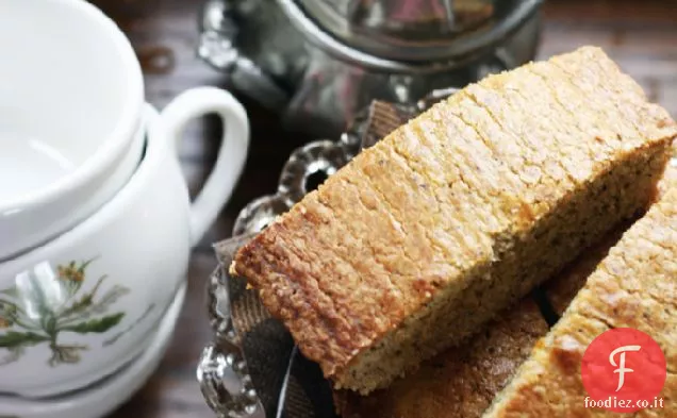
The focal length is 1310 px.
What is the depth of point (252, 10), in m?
0.485
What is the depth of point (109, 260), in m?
0.362
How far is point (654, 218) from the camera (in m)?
0.369
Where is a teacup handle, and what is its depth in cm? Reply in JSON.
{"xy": [226, 151], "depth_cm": 42.0}
